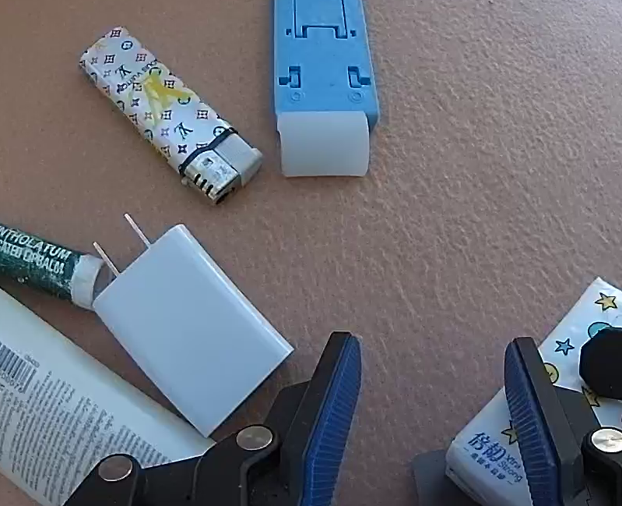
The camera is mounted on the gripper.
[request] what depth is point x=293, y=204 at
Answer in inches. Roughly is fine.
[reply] Maybe 6 inches.
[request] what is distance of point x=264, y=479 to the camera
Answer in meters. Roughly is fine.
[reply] 0.08 meters from the camera.
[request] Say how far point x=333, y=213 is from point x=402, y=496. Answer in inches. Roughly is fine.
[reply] Close to 4 inches.
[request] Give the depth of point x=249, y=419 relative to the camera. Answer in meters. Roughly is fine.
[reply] 0.14 meters, roughly.
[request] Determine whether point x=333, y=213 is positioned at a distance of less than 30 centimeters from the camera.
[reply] Yes.
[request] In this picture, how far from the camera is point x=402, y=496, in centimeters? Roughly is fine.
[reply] Close to 13 centimeters.
